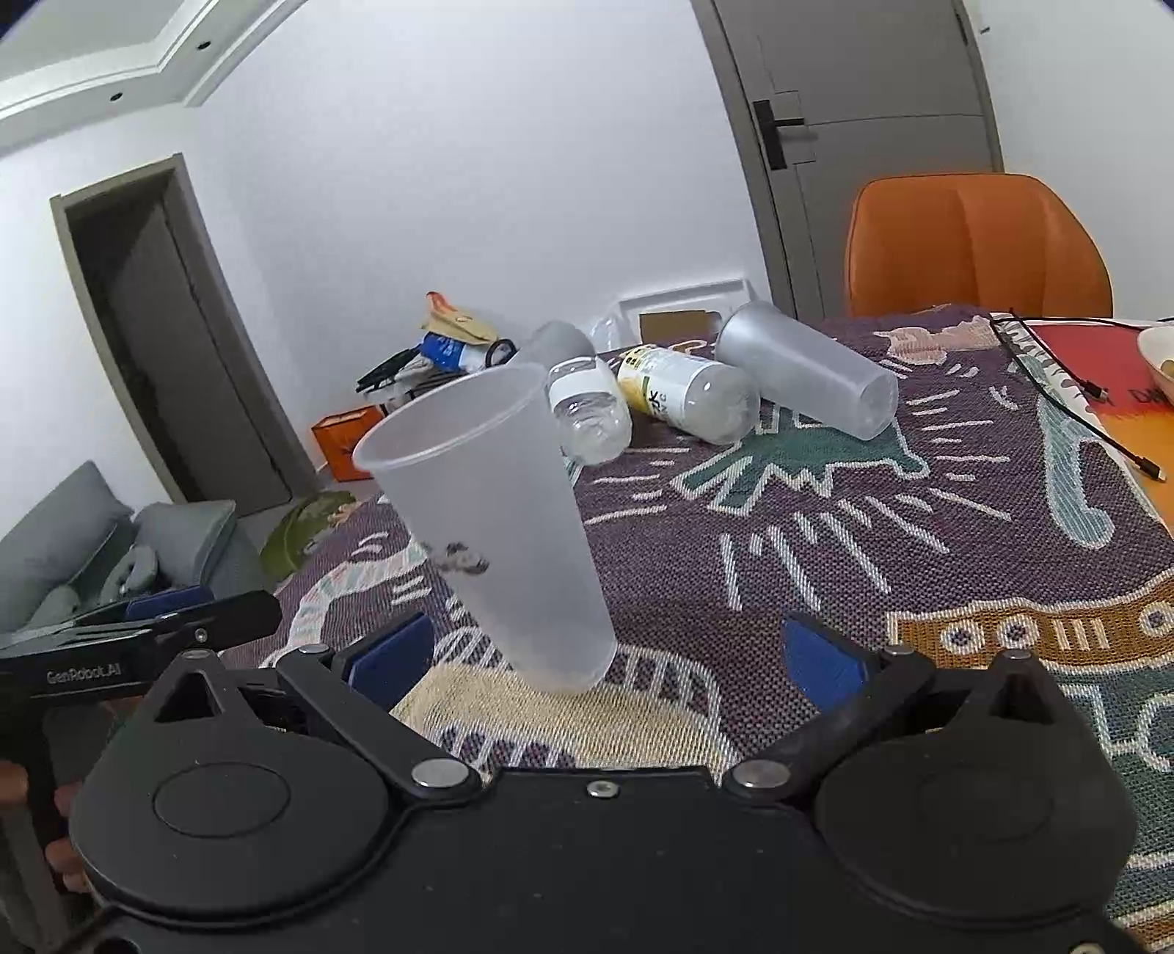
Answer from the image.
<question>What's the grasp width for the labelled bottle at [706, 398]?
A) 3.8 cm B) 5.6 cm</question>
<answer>B) 5.6 cm</answer>
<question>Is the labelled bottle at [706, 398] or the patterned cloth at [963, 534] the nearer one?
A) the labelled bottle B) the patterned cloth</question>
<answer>B) the patterned cloth</answer>
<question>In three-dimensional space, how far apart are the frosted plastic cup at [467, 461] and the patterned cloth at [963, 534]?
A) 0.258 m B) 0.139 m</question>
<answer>A) 0.258 m</answer>
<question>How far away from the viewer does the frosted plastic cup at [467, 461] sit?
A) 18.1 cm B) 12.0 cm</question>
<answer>A) 18.1 cm</answer>
